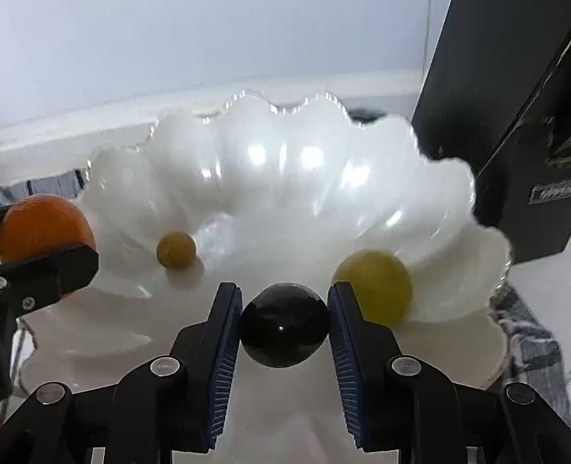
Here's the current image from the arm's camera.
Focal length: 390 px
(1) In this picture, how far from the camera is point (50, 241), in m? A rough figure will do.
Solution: 0.13
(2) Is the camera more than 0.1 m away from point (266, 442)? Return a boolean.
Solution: True
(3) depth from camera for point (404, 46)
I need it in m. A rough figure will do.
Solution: 0.31
